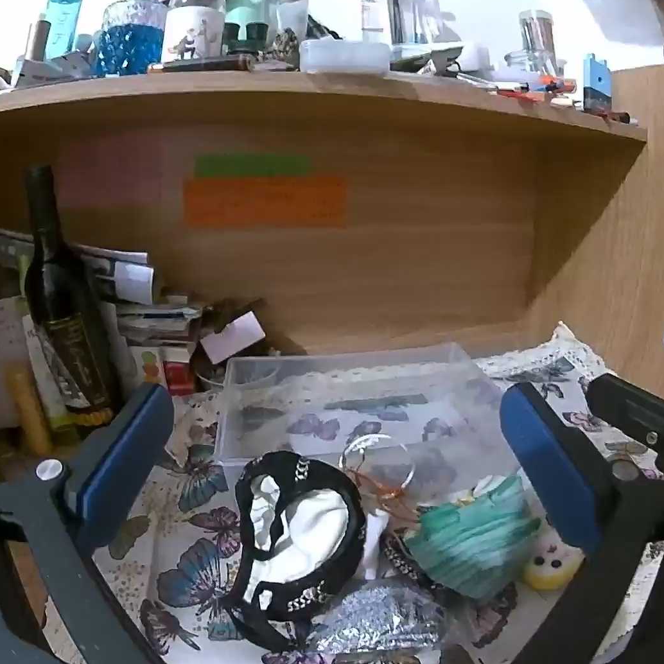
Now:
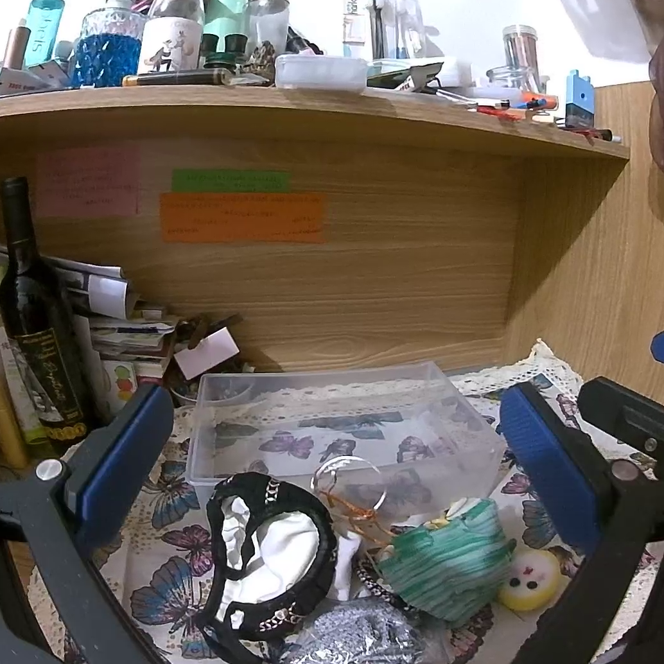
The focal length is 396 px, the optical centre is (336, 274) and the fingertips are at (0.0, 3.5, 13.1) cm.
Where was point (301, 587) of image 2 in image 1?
[330, 566]
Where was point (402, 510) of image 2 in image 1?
[427, 490]
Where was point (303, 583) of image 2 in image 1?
[332, 561]
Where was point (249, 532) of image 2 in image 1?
[278, 510]
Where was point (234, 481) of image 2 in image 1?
[264, 461]
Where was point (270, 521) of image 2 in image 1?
[300, 499]
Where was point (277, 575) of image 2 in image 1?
[306, 553]
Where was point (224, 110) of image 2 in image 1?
[249, 95]
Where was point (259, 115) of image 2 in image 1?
[283, 100]
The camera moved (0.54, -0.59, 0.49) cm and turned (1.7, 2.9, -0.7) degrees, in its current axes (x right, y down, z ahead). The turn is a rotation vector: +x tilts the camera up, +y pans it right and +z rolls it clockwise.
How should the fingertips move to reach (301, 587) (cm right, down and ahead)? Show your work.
Match in image 1: (330, 566)
Lens distortion: too large to triangulate
Depth ≈ 17.7 cm
Right of the camera ≈ -2.1 cm
Down from the camera ≈ 18.4 cm
Offset = (right, down, depth) - fingertips = (-2.1, 18.4, 17.7) - (0.0, 3.5, 13.1) = (-2.1, 14.9, 4.6) cm
Between the fingers? no
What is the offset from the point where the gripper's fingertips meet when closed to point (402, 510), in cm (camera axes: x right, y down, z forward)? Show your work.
Match in image 1: (427, 490)
Lens distortion: too large to triangulate
Depth ≈ 29.0 cm
Right of the camera ≈ 5.6 cm
Down from the camera ≈ 20.1 cm
Offset = (right, down, depth) - fingertips = (5.6, 20.1, 29.0) - (0.0, 3.5, 13.1) = (5.6, 16.6, 15.9) cm
Between the fingers? no
